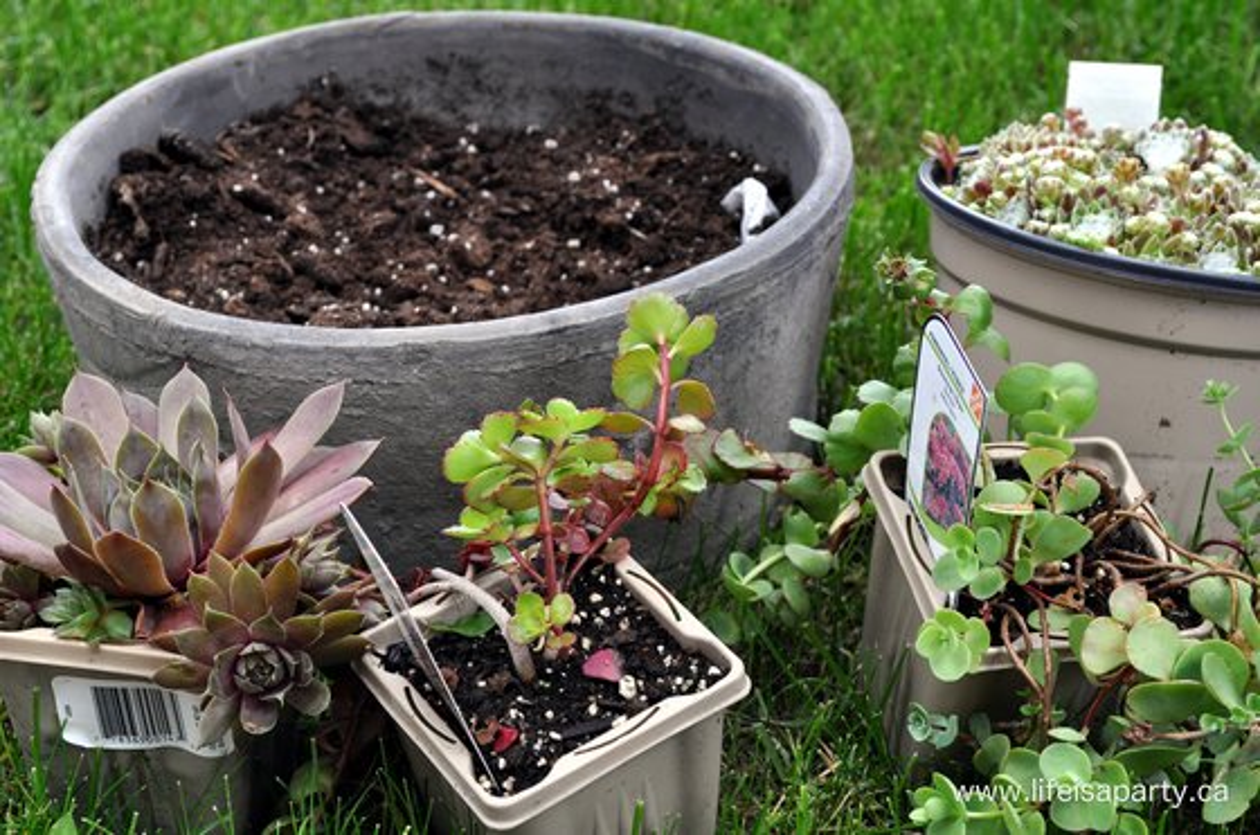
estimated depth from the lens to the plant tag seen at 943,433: 0.854m
